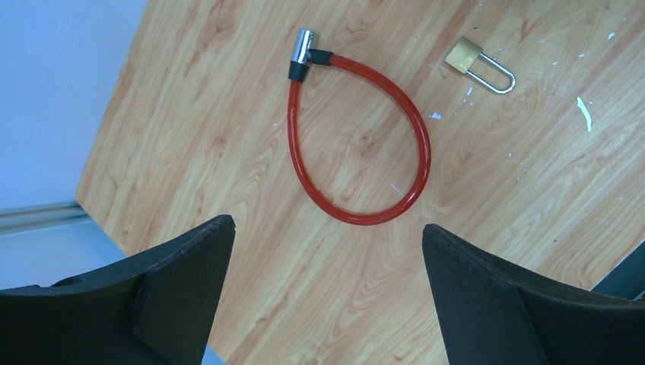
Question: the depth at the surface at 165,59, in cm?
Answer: 51.1

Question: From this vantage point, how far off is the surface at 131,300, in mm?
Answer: 75

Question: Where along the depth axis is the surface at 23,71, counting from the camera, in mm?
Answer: 449

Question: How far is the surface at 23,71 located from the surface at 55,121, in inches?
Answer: 3.6

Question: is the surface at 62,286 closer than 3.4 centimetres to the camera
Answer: no

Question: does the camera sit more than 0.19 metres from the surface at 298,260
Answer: yes

